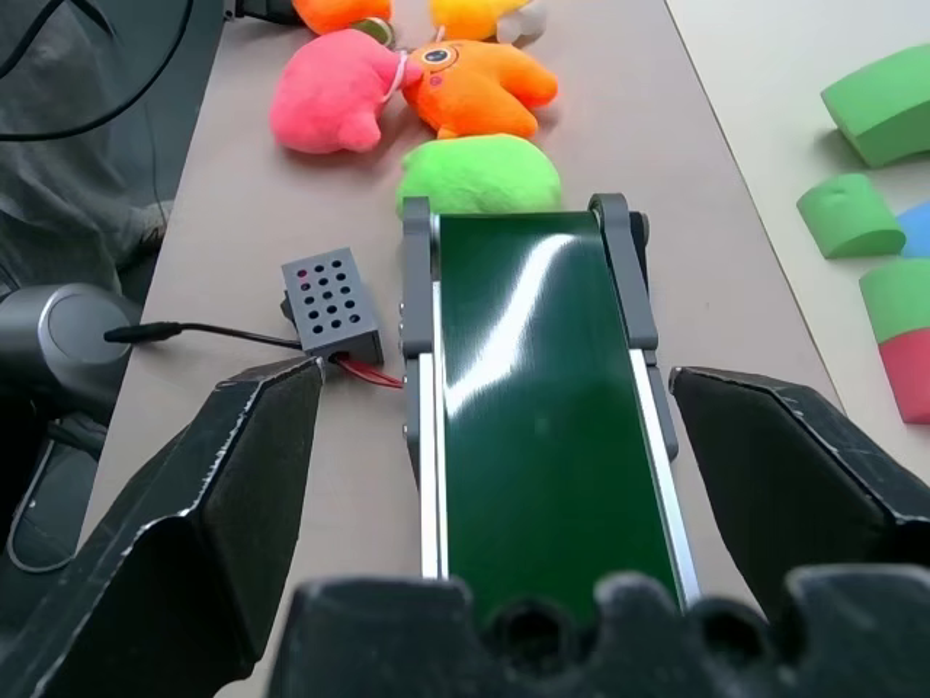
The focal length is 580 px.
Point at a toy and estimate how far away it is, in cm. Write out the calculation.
Location: (480, 87)
Edge pixels: (404, 90), (557, 88)
Size in the image = √((557 - 404)² + (90 - 88)²) = 153 px
True size ≈ 10.8 cm
Distance = focal length × true size / size in the image = 580 × 10.8 / 153 = 40.9 cm
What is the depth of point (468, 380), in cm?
24.2
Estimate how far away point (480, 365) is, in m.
0.246
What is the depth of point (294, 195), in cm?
38.7
